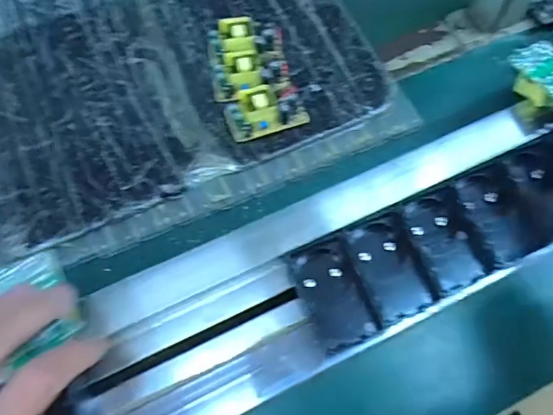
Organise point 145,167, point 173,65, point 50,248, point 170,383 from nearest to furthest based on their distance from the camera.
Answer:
point 170,383 < point 50,248 < point 145,167 < point 173,65

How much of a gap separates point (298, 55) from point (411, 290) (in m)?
0.244

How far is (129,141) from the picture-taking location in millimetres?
400

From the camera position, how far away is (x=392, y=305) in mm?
307

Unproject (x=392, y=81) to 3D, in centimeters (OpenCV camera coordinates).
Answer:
(10.8, -11.6, 42.8)

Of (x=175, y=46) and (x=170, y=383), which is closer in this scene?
(x=170, y=383)

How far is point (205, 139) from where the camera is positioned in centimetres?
39.9

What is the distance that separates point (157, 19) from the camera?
0.456 meters

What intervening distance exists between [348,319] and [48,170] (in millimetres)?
275

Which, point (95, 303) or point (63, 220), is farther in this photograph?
point (63, 220)

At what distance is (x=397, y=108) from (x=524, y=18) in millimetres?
184

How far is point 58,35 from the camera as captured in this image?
45.3 centimetres

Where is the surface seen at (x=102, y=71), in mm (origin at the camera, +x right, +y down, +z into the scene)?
(-157, -122, 434)

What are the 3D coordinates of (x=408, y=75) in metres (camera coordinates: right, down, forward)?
(0.127, -0.125, 0.442)

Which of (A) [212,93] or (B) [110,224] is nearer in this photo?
(B) [110,224]

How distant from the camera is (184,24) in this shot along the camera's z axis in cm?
45.3

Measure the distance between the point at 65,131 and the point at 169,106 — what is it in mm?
90

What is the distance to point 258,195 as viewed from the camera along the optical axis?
0.387 m

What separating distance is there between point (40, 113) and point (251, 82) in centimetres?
18.5

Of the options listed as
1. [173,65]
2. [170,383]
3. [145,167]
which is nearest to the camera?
[170,383]

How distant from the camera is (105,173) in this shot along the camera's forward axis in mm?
387

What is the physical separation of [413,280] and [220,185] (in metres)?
0.174

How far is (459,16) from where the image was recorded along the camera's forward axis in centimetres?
46.9
